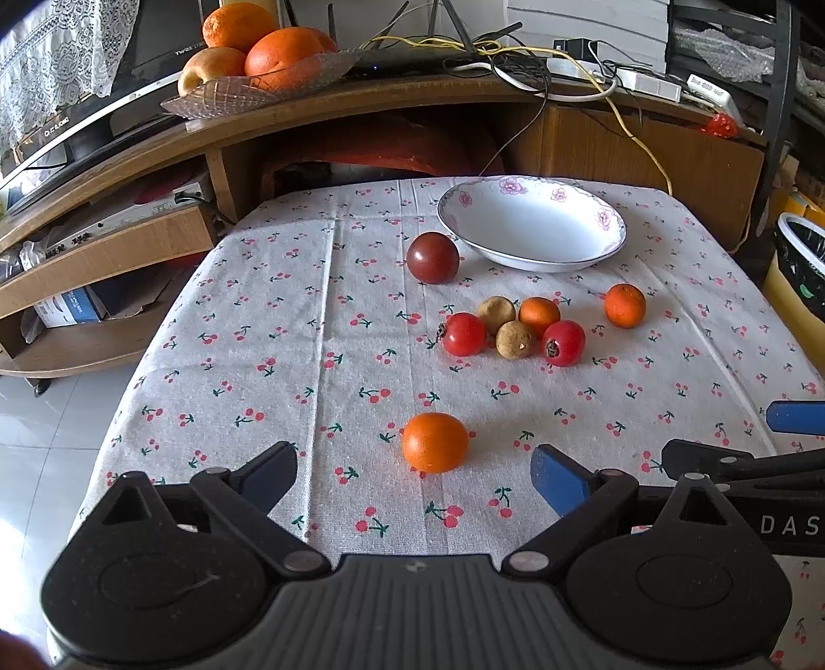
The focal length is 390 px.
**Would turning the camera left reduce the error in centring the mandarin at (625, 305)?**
No.

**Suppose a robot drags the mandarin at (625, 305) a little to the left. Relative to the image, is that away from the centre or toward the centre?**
Toward the centre.

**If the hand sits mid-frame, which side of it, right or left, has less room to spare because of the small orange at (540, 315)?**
Right.

